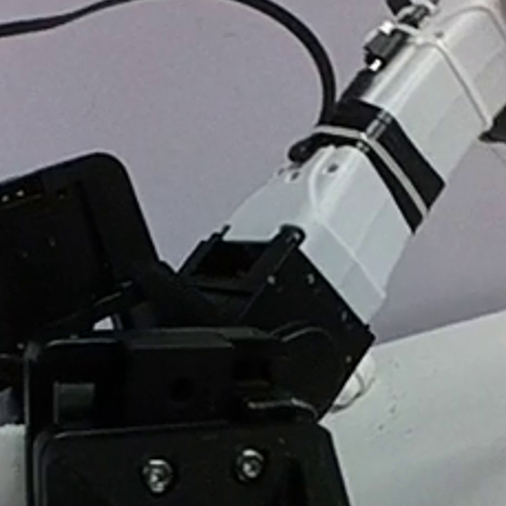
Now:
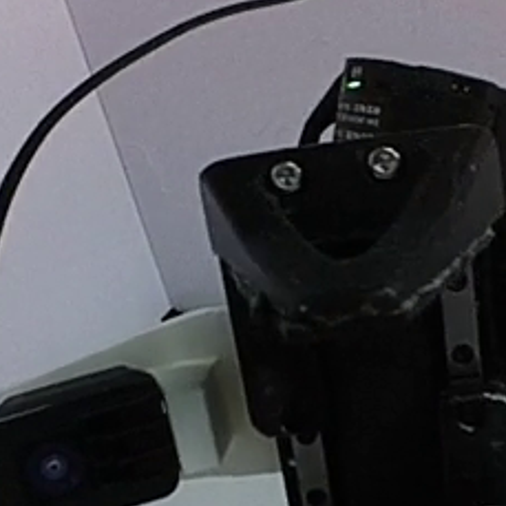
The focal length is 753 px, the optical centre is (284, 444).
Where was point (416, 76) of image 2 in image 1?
moved
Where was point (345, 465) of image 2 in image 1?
moved
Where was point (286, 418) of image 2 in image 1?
moved
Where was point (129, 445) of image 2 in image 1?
moved
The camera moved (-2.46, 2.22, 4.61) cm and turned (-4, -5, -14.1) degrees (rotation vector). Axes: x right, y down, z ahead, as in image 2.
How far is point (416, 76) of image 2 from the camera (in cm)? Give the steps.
In image 1: it moved, so can't triangulate
Depth ≈ 22.6 cm
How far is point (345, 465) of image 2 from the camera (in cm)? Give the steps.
In image 1: it moved, so can't triangulate
Depth ≈ 19.9 cm
